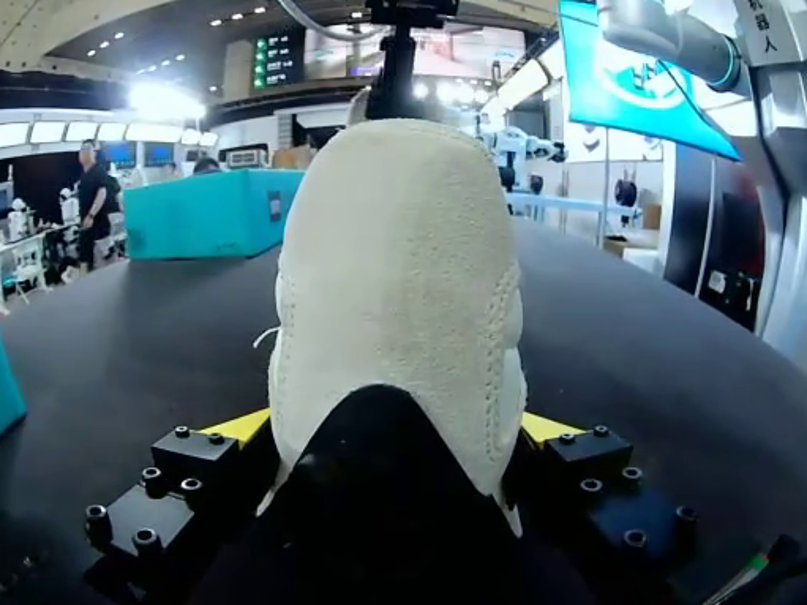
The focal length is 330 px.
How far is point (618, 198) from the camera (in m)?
2.751
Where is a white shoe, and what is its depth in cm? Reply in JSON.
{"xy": [398, 278], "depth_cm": 7.8}
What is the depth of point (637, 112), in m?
1.047
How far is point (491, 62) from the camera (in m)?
4.807
